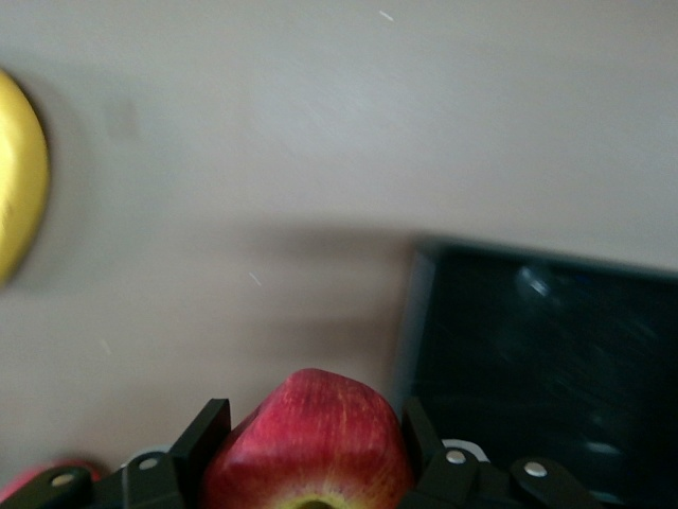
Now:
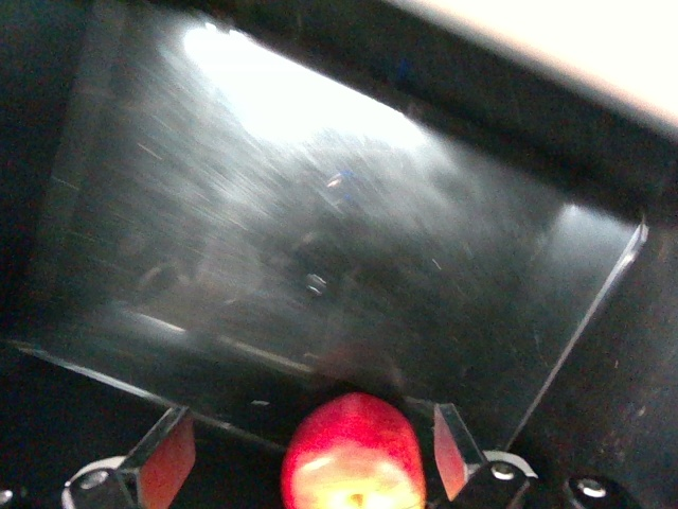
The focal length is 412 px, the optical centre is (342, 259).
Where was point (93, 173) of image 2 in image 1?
[420, 352]
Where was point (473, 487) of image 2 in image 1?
on the gripper
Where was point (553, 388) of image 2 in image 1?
out of view
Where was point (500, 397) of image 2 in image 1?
out of view
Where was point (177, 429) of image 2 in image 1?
on the gripper
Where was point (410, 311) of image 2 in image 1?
[631, 385]
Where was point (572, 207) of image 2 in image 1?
out of view
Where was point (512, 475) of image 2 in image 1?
on the gripper
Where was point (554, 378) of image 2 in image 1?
out of view
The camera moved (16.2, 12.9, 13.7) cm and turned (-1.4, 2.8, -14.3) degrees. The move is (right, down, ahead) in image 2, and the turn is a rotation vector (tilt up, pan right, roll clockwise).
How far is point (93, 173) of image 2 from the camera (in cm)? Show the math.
Match in image 1: (420, 352)
Lens distortion: small
Without the rotation = (420, 352) rotated by (1.4, -2.8, 14.3) degrees = (375, 355)
Disparity in x = 375 - 93 = 282 px
Pixels from centre = 375 - 342 = 33 px
Depth = (focal length · move right - pixels from centre · move ahead) / disparity = (412 · 16.2 - 33 · 13.7) / 282 = (6674.4 - 452.1) / 282 = 6222.3 / 282 = 22.1 cm
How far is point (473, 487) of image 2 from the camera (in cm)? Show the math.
Match in image 1: it moves with the camera, so can't triangulate
Depth ≈ 9.7 cm
